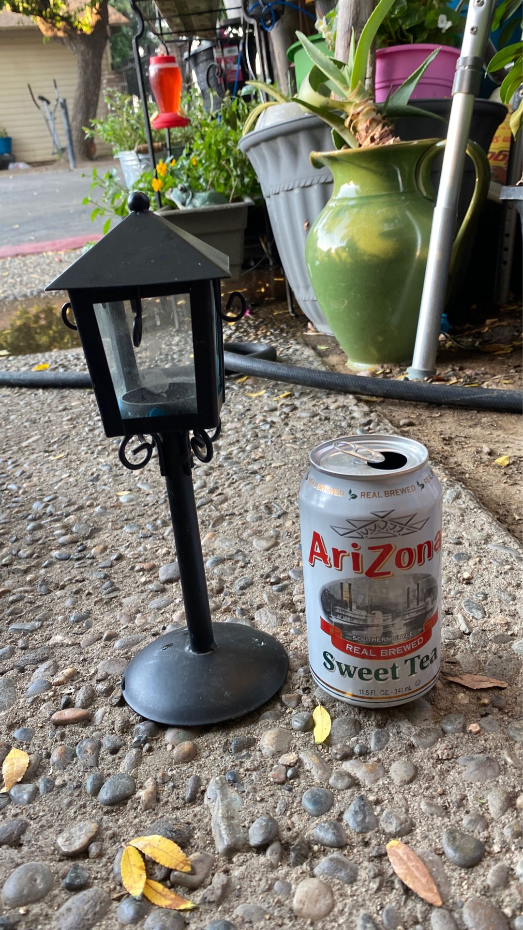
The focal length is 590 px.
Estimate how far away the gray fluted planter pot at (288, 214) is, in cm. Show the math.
Edges: (256, 123), (330, 335)
Actual span ≈ 33.0 cm
Apparent span = √((330 - 256)² + (335 - 123)²) = 225 px
Distance from the camera = focal length × actual span / apparent span = 590 × 33.0 / 225 = 86.5 cm
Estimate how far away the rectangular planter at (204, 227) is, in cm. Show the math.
Edges: (160, 211), (238, 277)
Actual span ≈ 17.8 cm
Apparent span = √((238 - 160)² + (277 - 211)²) = 102 px
Distance from the camera = focal length × actual span / apparent span = 590 × 17.8 / 102 = 103.0 cm
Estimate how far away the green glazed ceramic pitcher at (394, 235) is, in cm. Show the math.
Edges: (398, 142), (396, 364)
Actual span ≈ 24.2 cm
Apparent span = √((398 - 396)² + (364 - 142)²) = 222 px
Distance from the camera = focal length × actual span / apparent span = 590 × 24.2 / 222 = 64.3 cm
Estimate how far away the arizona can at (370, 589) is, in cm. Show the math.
Edges: (372, 435), (372, 709)
Actual span ≈ 11.4 cm
Apparent span = 709 - 435 = 274 px
Distance from the camera = focal length × actual span / apparent span = 590 × 11.4 / 274 = 24.5 cm
